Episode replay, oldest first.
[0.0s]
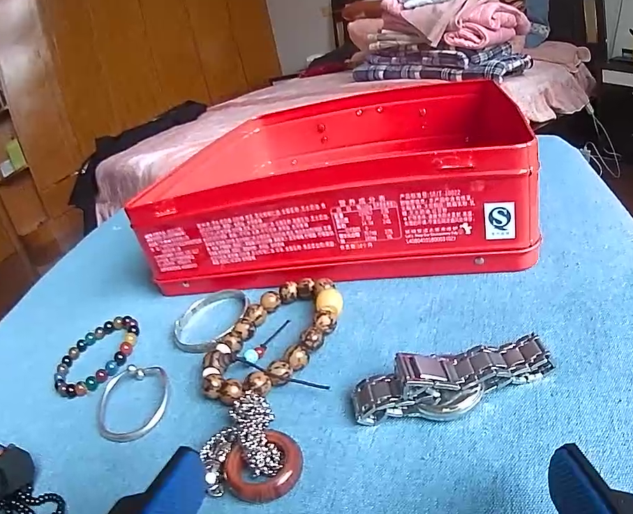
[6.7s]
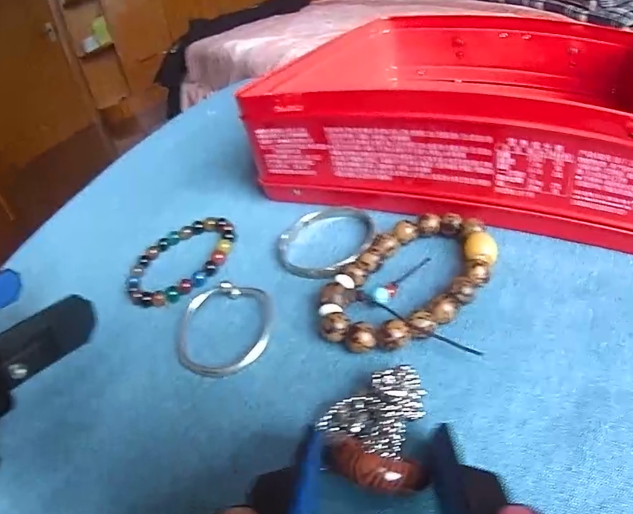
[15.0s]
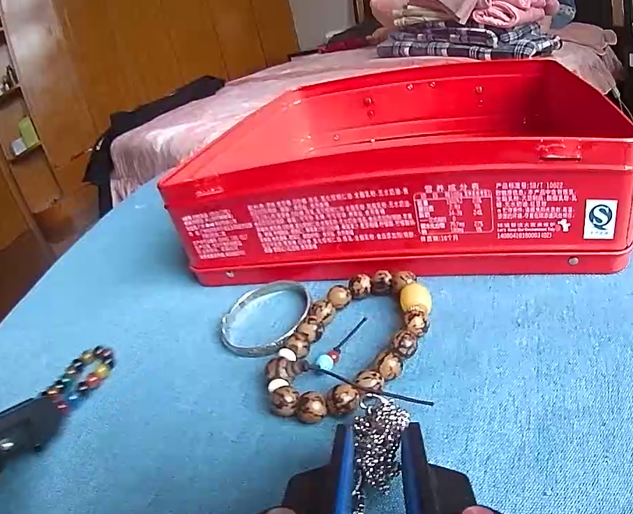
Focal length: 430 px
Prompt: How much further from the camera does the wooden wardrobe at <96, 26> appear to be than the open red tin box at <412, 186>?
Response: 2353 mm

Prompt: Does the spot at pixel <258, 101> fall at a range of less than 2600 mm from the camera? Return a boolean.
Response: true

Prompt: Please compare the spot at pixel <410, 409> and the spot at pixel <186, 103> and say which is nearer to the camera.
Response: the spot at pixel <410, 409>

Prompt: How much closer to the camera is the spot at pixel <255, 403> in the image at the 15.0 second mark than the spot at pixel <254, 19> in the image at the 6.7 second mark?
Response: 1527 mm

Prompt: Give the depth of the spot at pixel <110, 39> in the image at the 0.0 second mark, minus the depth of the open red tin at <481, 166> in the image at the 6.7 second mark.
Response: 2548 mm

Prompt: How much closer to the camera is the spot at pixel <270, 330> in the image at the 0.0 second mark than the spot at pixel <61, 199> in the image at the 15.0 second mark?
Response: 2580 mm

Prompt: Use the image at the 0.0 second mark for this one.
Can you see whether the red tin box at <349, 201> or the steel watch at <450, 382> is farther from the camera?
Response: the red tin box

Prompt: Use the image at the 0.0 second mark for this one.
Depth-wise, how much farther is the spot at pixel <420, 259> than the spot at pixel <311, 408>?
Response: 55 mm

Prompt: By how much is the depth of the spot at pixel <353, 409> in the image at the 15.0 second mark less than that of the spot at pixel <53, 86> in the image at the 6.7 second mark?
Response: 2688 mm

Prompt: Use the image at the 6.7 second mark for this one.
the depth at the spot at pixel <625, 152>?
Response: 136 mm

